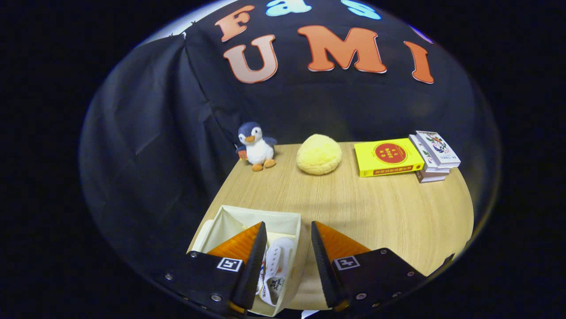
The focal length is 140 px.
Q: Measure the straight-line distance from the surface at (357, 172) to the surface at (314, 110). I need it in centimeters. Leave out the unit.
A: 39.3
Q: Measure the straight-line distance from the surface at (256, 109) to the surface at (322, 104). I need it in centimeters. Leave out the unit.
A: 36.5
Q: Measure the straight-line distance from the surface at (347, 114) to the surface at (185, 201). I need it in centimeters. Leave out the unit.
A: 110.0
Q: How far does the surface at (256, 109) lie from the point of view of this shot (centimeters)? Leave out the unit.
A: 74.8
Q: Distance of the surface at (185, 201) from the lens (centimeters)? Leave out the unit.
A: 74.9
